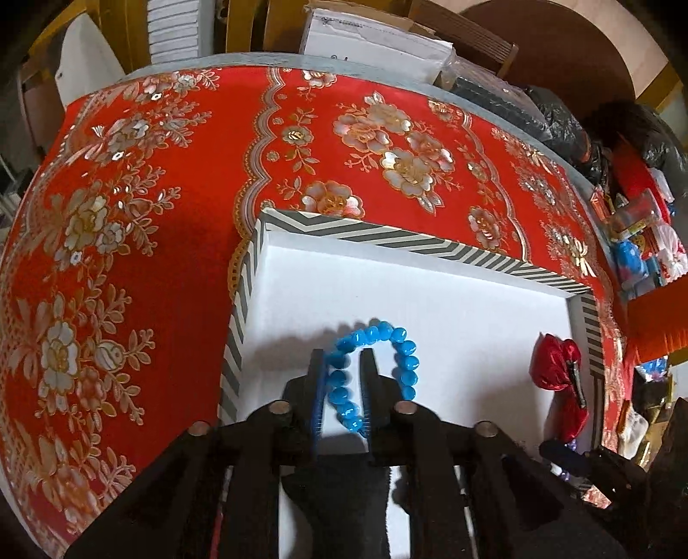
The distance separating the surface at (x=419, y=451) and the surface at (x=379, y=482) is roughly 66 millimeters.
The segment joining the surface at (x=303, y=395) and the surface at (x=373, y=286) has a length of 91 millimeters.
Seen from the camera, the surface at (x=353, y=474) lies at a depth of 100 millimeters.
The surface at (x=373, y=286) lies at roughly 163 millimeters from the camera.
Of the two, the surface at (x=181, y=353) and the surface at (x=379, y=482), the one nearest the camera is the surface at (x=379, y=482).
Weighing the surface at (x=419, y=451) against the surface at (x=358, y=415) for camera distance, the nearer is the surface at (x=419, y=451).
